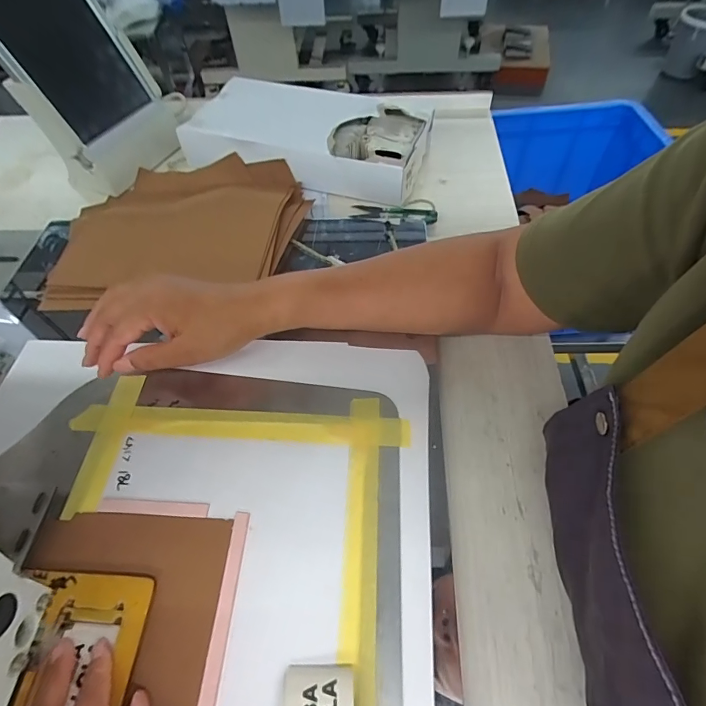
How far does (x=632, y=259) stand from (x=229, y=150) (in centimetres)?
48.4

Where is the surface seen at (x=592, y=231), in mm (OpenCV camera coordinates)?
(160, -81, 281)

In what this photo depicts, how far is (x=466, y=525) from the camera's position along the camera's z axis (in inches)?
12.46

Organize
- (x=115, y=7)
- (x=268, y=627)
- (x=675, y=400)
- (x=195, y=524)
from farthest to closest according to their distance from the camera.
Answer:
(x=115, y=7)
(x=195, y=524)
(x=268, y=627)
(x=675, y=400)

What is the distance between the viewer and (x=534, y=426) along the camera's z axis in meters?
0.356

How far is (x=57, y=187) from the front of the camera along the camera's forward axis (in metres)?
0.587

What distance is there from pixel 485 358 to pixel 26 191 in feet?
2.154

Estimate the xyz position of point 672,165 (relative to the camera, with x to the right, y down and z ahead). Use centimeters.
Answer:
(17.7, -10.4, 23.4)

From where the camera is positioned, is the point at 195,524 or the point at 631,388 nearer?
the point at 631,388

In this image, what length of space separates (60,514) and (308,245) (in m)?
0.331

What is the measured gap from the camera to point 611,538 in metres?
0.189

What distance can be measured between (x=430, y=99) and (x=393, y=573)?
64.2cm

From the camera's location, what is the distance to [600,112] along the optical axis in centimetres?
73.2

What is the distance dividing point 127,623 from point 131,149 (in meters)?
0.555

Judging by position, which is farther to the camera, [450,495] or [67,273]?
[67,273]

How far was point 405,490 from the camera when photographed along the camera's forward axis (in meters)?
0.324

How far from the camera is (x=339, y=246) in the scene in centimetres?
46.3

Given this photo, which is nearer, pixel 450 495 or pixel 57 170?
pixel 450 495

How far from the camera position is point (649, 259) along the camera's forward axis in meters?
0.247

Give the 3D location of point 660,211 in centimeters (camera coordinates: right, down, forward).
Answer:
(17.6, -8.1, 24.1)

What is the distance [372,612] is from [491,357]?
9.27 inches

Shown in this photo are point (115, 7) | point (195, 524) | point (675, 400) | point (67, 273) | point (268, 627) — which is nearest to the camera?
point (675, 400)

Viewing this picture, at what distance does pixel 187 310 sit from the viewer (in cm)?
32.5
